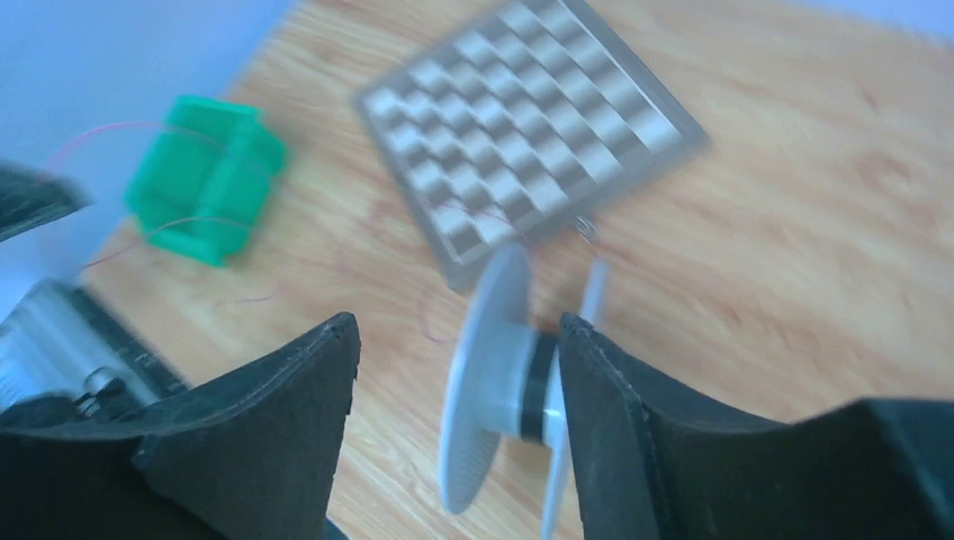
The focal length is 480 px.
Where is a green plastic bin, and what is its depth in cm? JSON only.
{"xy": [233, 185], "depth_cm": 53.4}
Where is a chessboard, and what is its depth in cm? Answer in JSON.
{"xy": [524, 123], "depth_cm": 50.9}
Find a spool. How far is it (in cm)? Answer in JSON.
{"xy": [505, 387], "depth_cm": 32.6}
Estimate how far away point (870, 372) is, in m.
0.390
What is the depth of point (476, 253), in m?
0.477
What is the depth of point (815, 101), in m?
0.468
